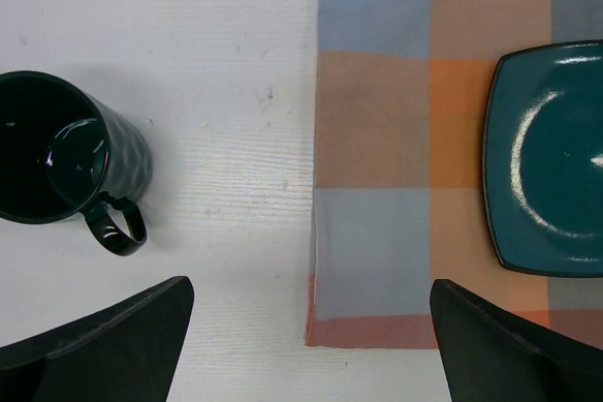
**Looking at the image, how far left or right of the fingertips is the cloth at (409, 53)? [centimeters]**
Right: 7 centimeters

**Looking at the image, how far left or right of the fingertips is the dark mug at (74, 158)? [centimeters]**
Left: 19 centimeters

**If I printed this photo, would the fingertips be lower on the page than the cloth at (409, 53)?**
Yes

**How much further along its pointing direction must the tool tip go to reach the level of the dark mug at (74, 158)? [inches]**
~6 inches

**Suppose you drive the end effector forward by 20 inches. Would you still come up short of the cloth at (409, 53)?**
No

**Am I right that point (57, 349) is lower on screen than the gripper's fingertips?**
Yes

